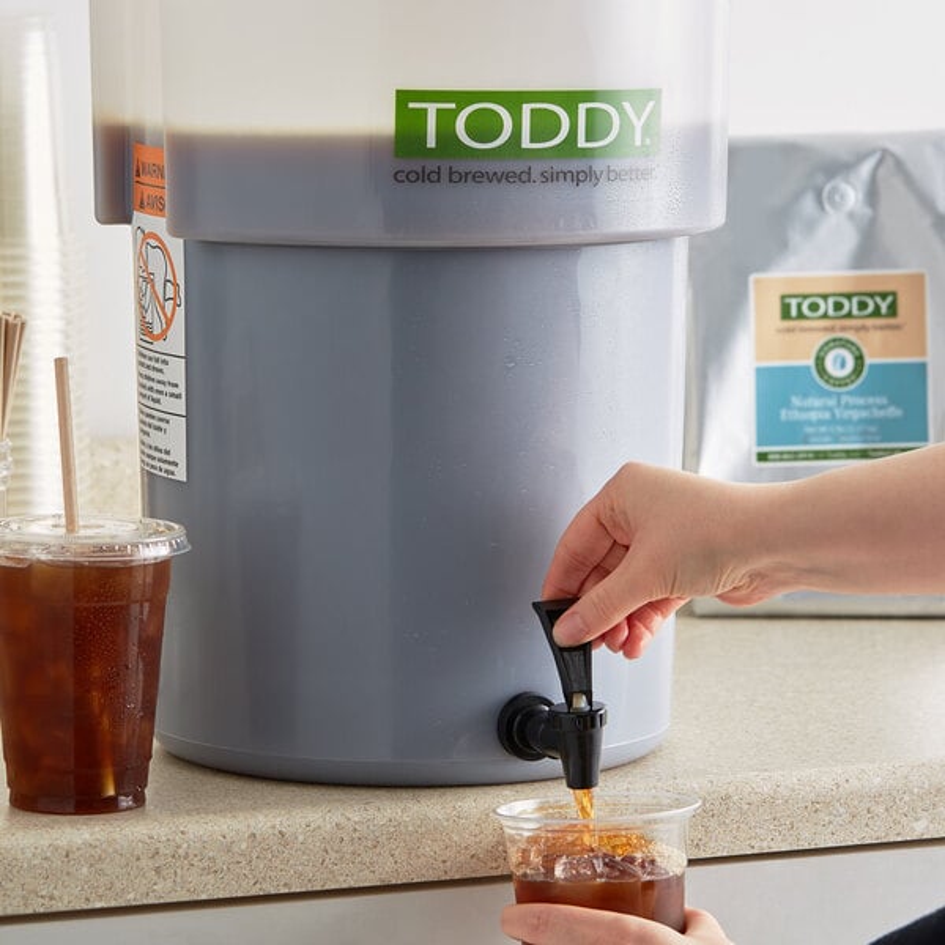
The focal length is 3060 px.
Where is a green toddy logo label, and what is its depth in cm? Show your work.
Position in the image: (526, 123)
Edges: (394, 126), (659, 123)
Apparent span = √((659 - 394)² + (126 - 123)²) = 265 px
Actual span ≈ 13.0 cm
Distance = focal length · actual span / apparent span = 3060 · 13.0 / 265 = 150.1 cm
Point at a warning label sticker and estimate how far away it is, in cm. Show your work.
Position in the image: (158, 323)
Edges: (148, 147), (167, 478)
Apparent span = √((167 - 148)² + (478 - 147)²) = 332 px
Actual span ≈ 17.5 cm
Distance = focal length · actual span / apparent span = 3060 · 17.5 / 332 = 161.3 cm
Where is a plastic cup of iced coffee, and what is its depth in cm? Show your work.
Position in the image: (602, 852)
Edges: (506, 844), (685, 860)
Apparent span = √((685 - 506)² + (860 - 844)²) = 180 px
Actual span ≈ 8.8 cm
Distance = focal length · actual span / apparent span = 3060 · 8.8 / 180 = 149.6 cm
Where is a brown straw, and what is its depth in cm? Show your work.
Position in the image: (66, 444)
Edges: (60, 358), (73, 533)
Apparent span = √((73 - 60)² + (533 - 358)²) = 175 px
Actual span ≈ 8.7 cm
Distance = focal length · actual span / apparent span = 3060 · 8.7 / 175 = 152.1 cm
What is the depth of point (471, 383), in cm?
154.3
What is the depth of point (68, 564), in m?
1.490
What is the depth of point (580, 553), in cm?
155.0
